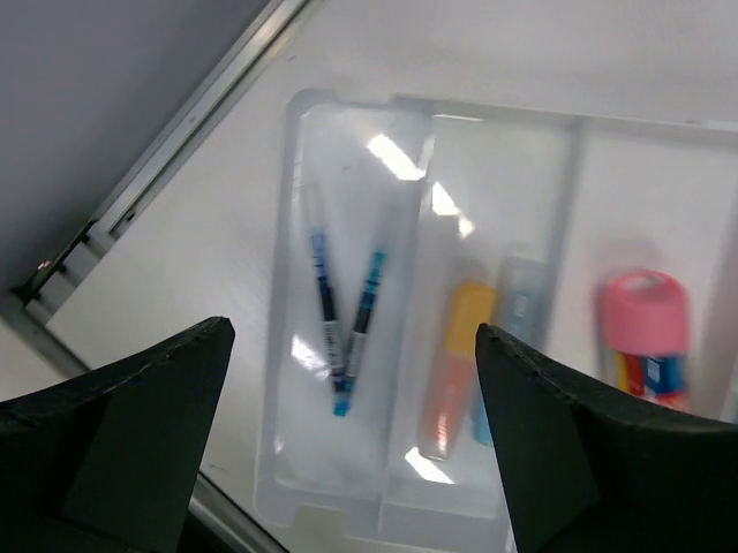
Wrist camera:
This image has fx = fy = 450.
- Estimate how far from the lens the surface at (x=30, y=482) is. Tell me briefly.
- The surface at (x=30, y=482) lies at roughly 6.3 centimeters from the camera.
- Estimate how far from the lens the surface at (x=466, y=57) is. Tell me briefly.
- The surface at (x=466, y=57) lies at roughly 26.2 centimeters from the camera.
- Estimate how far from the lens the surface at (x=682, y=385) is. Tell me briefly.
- The surface at (x=682, y=385) lies at roughly 24.4 centimeters from the camera.
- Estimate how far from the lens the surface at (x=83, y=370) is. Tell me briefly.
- The surface at (x=83, y=370) lies at roughly 31.5 centimeters from the camera.
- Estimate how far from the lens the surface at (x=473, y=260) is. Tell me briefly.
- The surface at (x=473, y=260) lies at roughly 27.8 centimeters from the camera.
